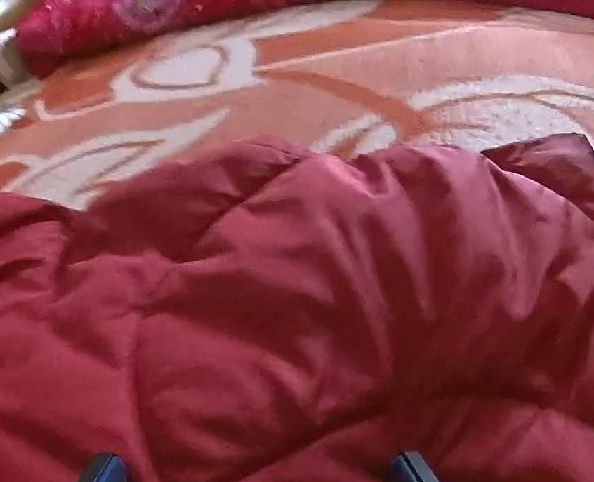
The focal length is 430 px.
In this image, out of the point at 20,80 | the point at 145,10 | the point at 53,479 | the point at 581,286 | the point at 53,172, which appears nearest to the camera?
the point at 53,479

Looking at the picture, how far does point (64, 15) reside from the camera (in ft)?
3.28

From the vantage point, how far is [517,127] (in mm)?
382

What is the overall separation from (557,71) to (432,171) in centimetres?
47.4

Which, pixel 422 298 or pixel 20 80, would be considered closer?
pixel 422 298

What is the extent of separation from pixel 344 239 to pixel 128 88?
69.8cm

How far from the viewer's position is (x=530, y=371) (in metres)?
0.12

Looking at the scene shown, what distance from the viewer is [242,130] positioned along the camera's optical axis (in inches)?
18.25

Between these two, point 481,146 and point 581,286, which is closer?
point 581,286

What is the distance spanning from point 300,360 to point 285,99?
42.5cm

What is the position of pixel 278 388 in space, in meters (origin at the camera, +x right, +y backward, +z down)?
(-0.005, -0.119, 0.042)

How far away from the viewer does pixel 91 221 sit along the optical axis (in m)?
0.20

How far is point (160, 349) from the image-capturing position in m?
0.13

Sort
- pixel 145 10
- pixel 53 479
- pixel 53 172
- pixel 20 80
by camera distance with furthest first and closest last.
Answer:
pixel 20 80
pixel 145 10
pixel 53 172
pixel 53 479

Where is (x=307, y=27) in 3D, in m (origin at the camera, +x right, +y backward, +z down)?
(0.029, -0.732, -0.400)

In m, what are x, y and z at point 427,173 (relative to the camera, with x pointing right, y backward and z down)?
(0.051, -0.165, -0.028)

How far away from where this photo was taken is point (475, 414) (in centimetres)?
11.5

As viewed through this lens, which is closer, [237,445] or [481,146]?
[237,445]

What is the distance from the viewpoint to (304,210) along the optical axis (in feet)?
0.52

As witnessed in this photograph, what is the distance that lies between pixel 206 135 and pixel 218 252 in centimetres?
34.8

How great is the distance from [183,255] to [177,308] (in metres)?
0.03

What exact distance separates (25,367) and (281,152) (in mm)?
143

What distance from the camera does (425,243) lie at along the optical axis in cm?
14.4
